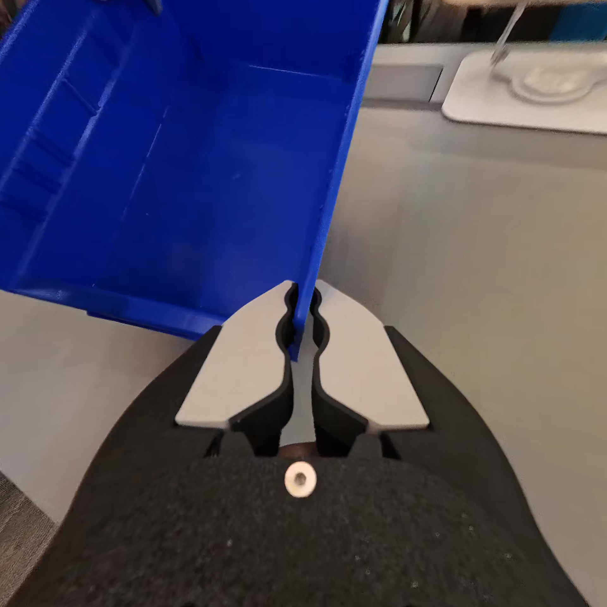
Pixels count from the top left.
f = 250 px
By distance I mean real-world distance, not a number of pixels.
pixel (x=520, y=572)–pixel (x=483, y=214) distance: 12.0 inches
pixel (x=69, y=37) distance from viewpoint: 6.8 inches
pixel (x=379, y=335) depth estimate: 3.6 inches
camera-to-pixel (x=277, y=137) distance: 9.4 inches
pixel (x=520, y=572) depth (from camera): 1.5 inches
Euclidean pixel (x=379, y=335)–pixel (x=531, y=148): 14.3 inches
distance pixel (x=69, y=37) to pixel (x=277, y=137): 6.0 inches
